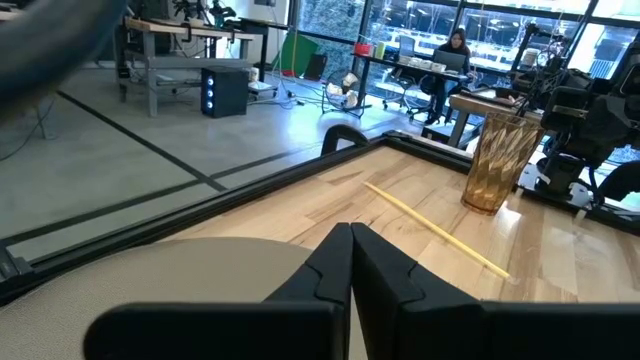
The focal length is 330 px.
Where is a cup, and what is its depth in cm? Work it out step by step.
Location: (512, 135)
Edges: (488, 214), (517, 117)
Span in the image = √((517 - 488)² + (214 - 117)²) = 101 px
Real span ≈ 16.2 cm
Distance from the camera = focal length · real span / span in the image = 330 · 16.2 / 101 = 52.9 cm
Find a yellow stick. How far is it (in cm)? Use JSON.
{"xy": [383, 194], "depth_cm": 54.5}
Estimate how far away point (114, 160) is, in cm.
220.2
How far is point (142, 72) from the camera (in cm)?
316.1
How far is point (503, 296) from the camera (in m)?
0.362
